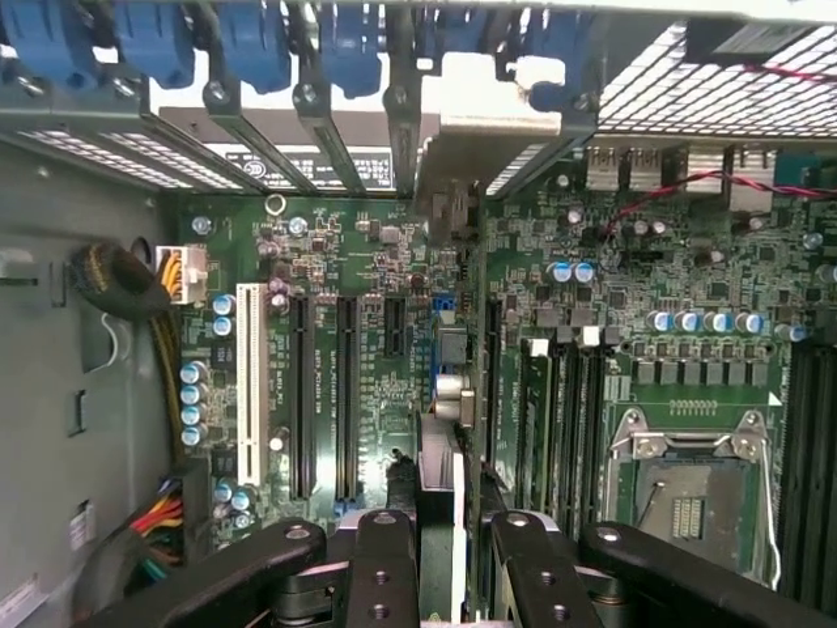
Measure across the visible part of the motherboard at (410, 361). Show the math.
Actual size ≈ 27.5 cm
Edges: (183, 346), (788, 387)
Size in pixels = sqrt((788 - 183)^2 + (387 - 346)^2) = 606 px
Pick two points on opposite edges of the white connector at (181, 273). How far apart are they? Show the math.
Actual size ≈ 2.3 cm
Edges: (181, 246), (181, 304)
Size in pixels = 304 - 246 = 58 px
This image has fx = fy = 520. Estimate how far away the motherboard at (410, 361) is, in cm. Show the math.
Depth = focal length * actual size / size in pixels = 520 * 27.5 / 606 = 23.6 cm
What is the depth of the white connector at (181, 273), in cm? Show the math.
Depth = focal length * actual size / size in pixels = 520 * 2.3 / 58 = 20.6 cm
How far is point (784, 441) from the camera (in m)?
0.236
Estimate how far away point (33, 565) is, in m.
0.150
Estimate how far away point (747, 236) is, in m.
0.228
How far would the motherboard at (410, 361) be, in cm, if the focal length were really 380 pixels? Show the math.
Depth = focal length * actual size / size in pixels = 380 * 27.5 / 606 = 17.2 cm
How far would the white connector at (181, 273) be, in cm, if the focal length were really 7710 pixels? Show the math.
Depth = focal length * actual size / size in pixels = 7710 * 2.3 / 58 = 305.7 cm
